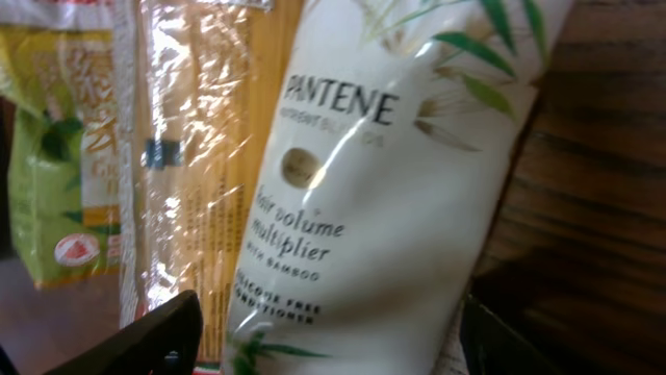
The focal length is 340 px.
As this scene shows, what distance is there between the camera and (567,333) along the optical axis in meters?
0.084

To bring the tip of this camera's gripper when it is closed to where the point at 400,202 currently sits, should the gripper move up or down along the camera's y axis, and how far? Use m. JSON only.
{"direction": "up", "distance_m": 0.031}

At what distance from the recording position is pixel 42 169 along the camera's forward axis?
0.417 feet

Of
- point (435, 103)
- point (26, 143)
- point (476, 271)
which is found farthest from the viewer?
point (26, 143)

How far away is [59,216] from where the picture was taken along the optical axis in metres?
0.133

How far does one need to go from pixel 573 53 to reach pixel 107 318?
308 mm

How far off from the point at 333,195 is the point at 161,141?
6.2 cm

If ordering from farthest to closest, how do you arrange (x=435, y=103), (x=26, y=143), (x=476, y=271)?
(x=26, y=143)
(x=476, y=271)
(x=435, y=103)

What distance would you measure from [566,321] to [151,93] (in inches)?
5.05

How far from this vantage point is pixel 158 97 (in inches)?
3.88

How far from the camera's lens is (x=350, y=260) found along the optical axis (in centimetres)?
7.5

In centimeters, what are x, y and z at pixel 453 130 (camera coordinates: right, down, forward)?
(2.4, -1.1, 6.7)

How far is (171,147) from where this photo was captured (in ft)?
0.334

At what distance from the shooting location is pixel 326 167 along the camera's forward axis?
0.070 m

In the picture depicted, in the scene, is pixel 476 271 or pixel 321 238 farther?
pixel 476 271

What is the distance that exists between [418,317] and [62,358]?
39.8 cm

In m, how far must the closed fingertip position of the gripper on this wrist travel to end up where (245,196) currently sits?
0.044

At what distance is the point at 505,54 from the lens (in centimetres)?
6.2

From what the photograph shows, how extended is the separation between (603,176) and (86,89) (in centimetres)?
17.1

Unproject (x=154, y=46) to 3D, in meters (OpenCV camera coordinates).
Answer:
(-0.050, -0.040, 0.095)

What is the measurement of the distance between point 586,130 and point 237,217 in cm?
9.7

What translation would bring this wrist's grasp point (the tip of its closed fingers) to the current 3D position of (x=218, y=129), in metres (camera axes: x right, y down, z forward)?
(-0.034, -0.052, 0.007)

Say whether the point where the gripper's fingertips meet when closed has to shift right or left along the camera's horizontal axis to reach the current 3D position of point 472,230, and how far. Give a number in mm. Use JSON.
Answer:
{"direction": "right", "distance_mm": 34}

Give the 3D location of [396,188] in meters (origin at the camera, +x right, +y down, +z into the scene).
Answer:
(0.014, 0.000, 0.070)

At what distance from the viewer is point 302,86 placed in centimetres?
7.6

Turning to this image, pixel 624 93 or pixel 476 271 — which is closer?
pixel 624 93

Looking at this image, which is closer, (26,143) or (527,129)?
(527,129)
